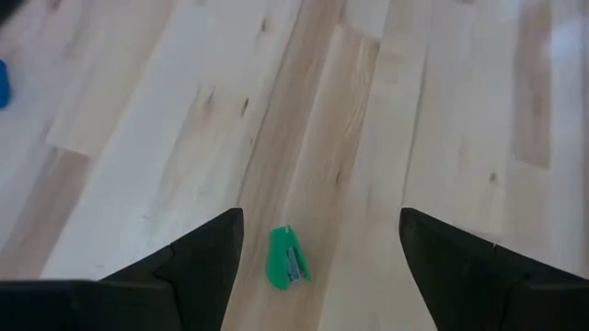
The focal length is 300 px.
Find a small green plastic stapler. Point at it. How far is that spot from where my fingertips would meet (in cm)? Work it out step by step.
Where the fingertips would meet: at (324, 220), depth ≈ 11.0 cm
Small green plastic stapler: at (286, 258), depth ≈ 19.1 cm
Forward = object depth - fingertip depth = 19.1 - 11.0 = 8.1 cm
Right of the fingertips ≈ -1.6 cm
Down from the fingertips ≈ 3.9 cm
Total distance = √(forward² + right² + down²) = √(8.1² + (-1.6)² + 3.9²) = 9.1 cm
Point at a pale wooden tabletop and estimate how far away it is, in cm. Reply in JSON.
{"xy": [442, 110], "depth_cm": 26.1}
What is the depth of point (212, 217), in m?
0.205
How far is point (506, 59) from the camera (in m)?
0.291
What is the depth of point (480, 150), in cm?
25.8
